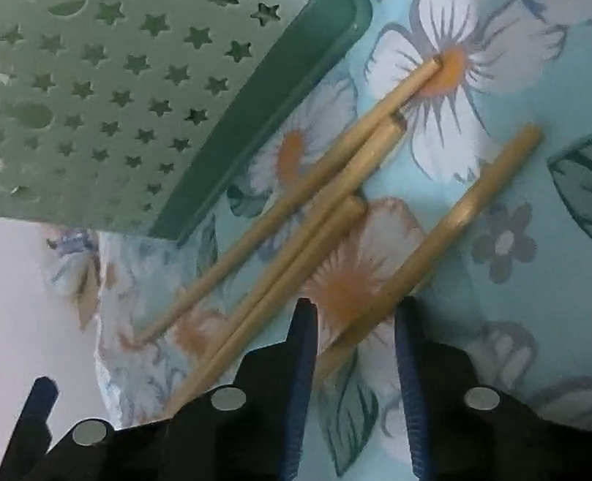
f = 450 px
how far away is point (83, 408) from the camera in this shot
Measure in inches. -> About 60.2 in.
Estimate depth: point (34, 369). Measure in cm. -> About 147.1 cm.
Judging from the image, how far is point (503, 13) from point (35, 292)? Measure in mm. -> About 1879 mm.
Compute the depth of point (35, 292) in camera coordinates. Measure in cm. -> About 158.6 cm.
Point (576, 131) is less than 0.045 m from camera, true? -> No.
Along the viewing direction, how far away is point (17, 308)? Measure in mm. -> About 1523 mm.
